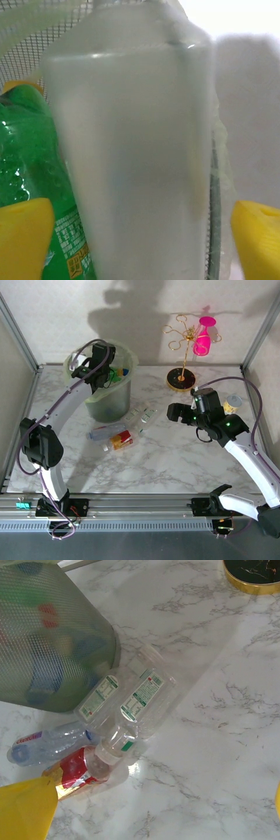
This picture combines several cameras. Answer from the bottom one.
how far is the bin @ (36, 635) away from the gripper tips 10 in
